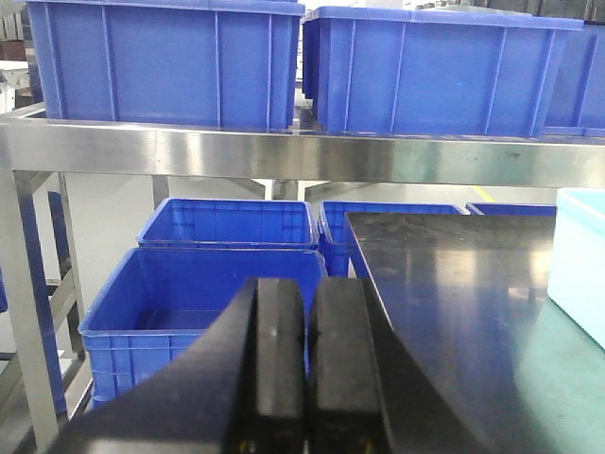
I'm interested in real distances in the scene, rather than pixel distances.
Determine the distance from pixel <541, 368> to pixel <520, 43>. I'd say 458 millimetres.
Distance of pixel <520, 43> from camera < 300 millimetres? No.
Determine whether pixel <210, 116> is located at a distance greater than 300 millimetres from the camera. Yes.
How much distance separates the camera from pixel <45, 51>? Roughly 550 millimetres from the viewpoint.
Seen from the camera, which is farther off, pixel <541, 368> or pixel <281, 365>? pixel <541, 368>
